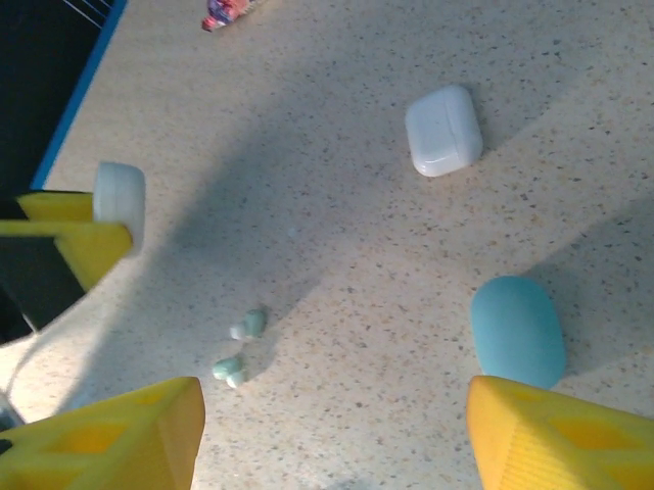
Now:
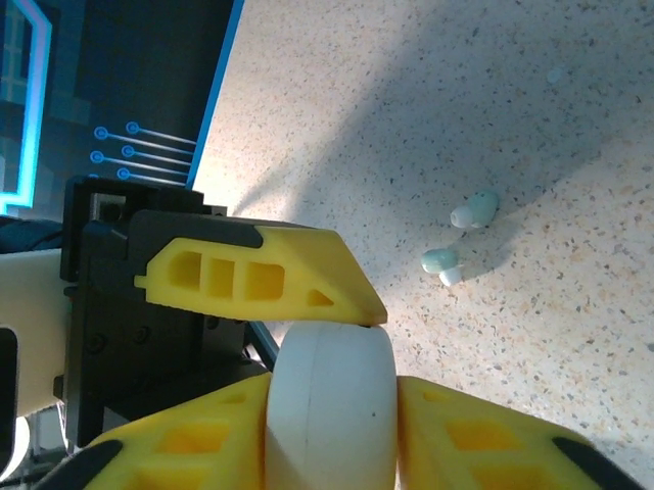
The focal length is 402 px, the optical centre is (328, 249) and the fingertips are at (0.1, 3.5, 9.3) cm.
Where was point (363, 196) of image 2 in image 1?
[167, 322]
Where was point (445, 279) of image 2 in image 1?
[231, 382]
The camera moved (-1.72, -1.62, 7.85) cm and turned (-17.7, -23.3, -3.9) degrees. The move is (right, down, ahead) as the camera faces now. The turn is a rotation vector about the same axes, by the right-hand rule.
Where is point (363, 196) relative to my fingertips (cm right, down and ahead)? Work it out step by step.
Same point in image 1: (167, 322)
Lens distortion: small, but there's too little parallax to triangulate reliably
Depth: about 31.0 cm
Right of the camera = (x - centre x) * depth / focal length = (363 - 328) * 31.0 / 402 = 2.7 cm
Down from the camera = (y - centre y) * depth / focal length = (196 - 249) * 31.0 / 402 = -4.1 cm
From the fingertips = (right, down, depth) - fingertips = (2.7, -4.1, 31.0) - (0.1, 3.5, 9.3) = (2.6, -7.6, 21.7) cm
Between the fingers? no
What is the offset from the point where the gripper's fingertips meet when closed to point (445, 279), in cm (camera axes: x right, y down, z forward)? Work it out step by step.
Same point in image 1: (231, 382)
Lens distortion: small
Corrected for the turn = (231, 382) rotated by (17.7, 23.3, 3.9) degrees = (395, 250)
Shift in x = 395 - 445 = -50 px
Pixels from centre = 395 - 328 = 67 px
Depth = (focal length * move right - pixels from centre * move ahead) / shift = (402 * (-1.72) - 67 * 7.85) / (-50) = (-691.44 - 525.95) / (-50) = -1217.39 / (-50) = 24.3 cm
Right of the camera = (x - centre x) * depth / focal length = (445 - 328) * 24.3 / 402 = 7.1 cm
Down from the camera = (y - centre y) * depth / focal length = (279 - 249) * 24.3 / 402 = 1.8 cm
From the fingertips = (right, down, depth) - fingertips = (7.1, 1.8, 24.3) - (0.1, 3.5, 9.3) = (7.0, -1.7, 15.0) cm
Between the fingers? no
